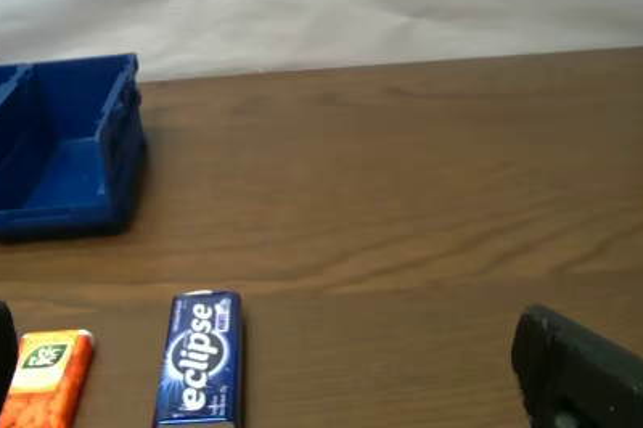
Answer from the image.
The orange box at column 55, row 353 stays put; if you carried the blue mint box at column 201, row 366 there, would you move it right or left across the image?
left
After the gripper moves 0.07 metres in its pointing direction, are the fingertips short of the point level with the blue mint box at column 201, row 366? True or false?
True.
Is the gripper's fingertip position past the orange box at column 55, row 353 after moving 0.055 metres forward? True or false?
False.
